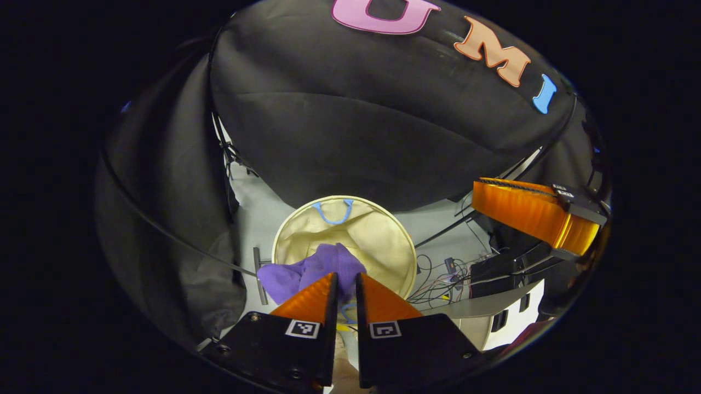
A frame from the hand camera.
Q1. closer to camera: point (248, 293) or point (426, 300)?
A1. Point (248, 293).

Q2. Estimate the distance from the camera to point (406, 311). [cm]
A2. Approximately 8.7cm.

Q3. please estimate depth for point (423, 291)
[cm]
A3. Approximately 77.1cm.

Q4. Point (297, 318) vs point (333, 296): is the first one farther from the camera? (Y/N)
A4. N.

